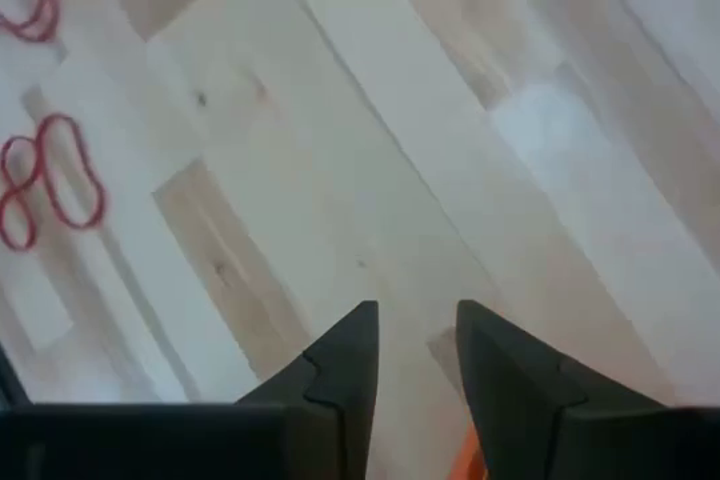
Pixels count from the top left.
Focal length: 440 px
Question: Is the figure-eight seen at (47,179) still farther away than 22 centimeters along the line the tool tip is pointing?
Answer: No.

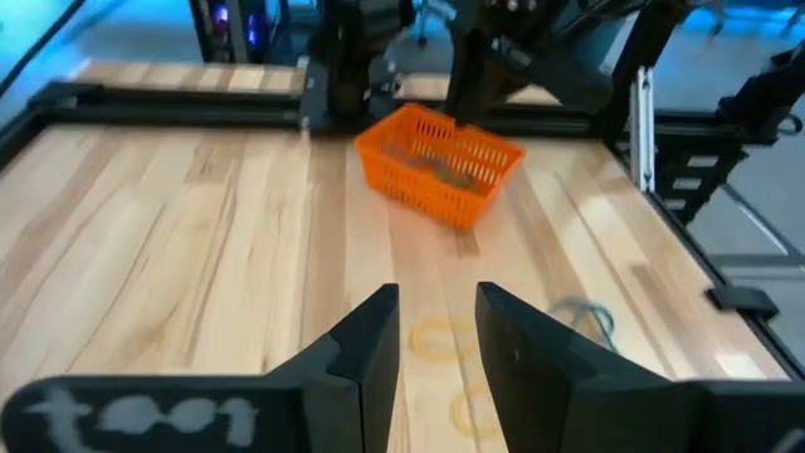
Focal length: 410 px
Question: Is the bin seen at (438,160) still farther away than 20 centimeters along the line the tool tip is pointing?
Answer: Yes.

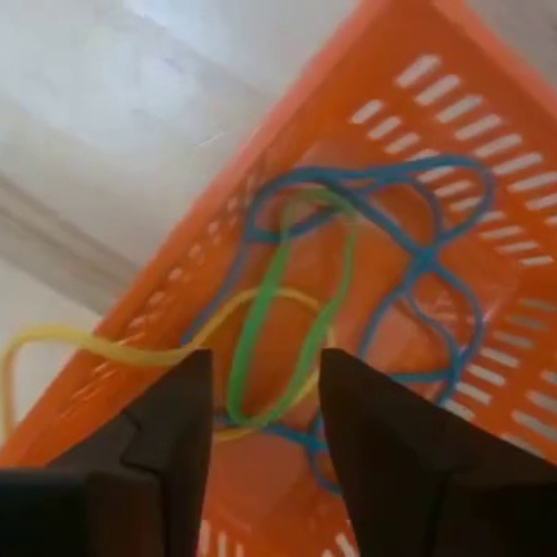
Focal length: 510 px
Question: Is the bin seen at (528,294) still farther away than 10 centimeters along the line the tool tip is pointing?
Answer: No.

